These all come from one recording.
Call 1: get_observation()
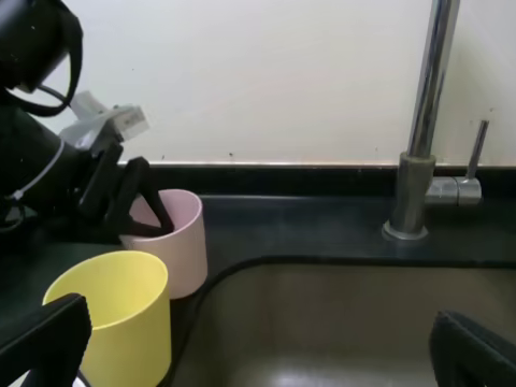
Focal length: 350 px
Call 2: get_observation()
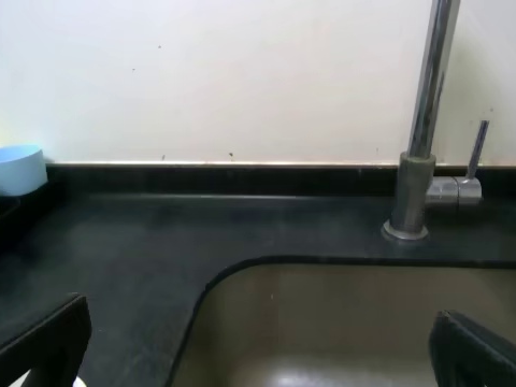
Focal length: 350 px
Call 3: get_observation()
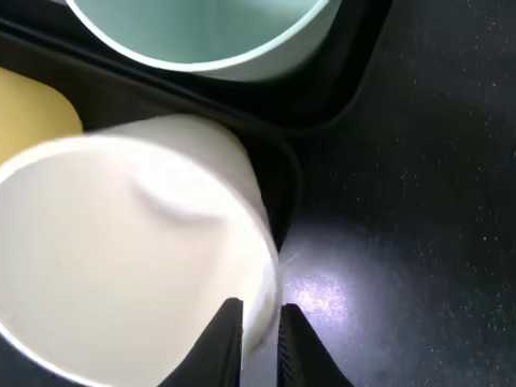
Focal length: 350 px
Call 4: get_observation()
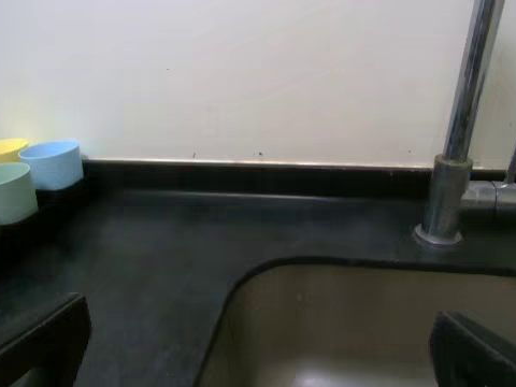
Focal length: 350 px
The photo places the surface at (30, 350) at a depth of 69mm.
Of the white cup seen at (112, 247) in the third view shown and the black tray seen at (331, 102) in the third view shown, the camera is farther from the black tray.
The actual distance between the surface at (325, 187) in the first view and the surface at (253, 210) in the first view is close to 107mm.
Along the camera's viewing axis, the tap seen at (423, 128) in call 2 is 362mm out.
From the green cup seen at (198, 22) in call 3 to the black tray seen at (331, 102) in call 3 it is 69mm.
